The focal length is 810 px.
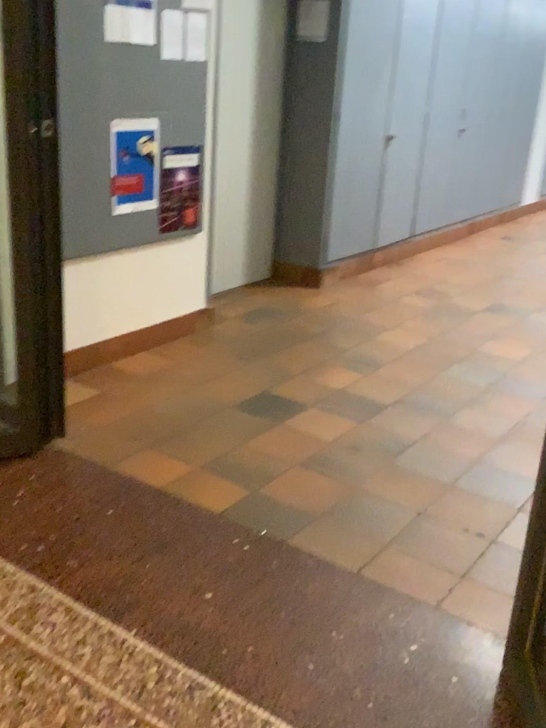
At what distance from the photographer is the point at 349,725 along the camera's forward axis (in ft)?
6.14

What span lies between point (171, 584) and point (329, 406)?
1.43 m

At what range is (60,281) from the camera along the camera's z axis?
356cm

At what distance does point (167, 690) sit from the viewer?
194cm

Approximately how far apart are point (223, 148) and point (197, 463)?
2.44m

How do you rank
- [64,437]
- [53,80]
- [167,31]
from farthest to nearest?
[167,31], [64,437], [53,80]

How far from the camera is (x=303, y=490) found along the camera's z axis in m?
2.87

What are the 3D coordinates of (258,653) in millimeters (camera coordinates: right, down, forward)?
(-37, 728, 2077)

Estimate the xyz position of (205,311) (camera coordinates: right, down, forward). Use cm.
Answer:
(-39, -30, 465)

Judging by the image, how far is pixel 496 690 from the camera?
6.35 ft

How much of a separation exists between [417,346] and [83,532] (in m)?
2.35

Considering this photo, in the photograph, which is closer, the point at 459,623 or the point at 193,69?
the point at 459,623

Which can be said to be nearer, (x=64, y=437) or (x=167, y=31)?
(x=64, y=437)

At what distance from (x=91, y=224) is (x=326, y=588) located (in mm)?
2044

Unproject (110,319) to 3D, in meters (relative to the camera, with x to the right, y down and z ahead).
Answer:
(-0.78, -0.22, 3.90)

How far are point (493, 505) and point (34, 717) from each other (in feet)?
5.41

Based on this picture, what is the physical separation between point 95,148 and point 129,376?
3.37 ft

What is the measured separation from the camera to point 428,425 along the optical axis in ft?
11.2

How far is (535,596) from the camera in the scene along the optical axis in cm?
194

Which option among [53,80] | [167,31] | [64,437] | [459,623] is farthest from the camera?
[167,31]

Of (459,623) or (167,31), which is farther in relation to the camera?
(167,31)

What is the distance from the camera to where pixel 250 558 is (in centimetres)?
245

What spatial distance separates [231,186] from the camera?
492 cm
